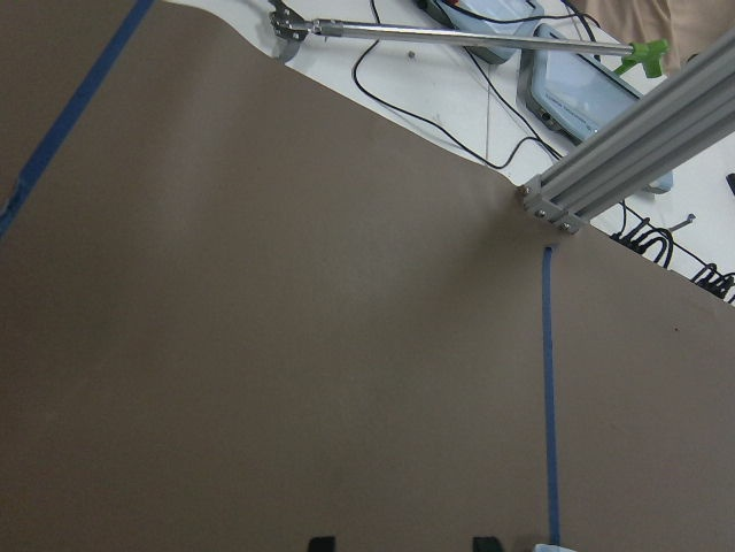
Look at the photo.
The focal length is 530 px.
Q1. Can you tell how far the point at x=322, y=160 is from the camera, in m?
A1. 0.421 m

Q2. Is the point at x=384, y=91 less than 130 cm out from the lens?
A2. yes

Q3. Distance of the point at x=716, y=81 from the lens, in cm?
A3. 37.2 cm

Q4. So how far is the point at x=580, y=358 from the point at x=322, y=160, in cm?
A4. 28.2 cm

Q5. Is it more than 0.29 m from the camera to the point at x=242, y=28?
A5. yes

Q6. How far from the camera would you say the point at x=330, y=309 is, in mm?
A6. 367 mm

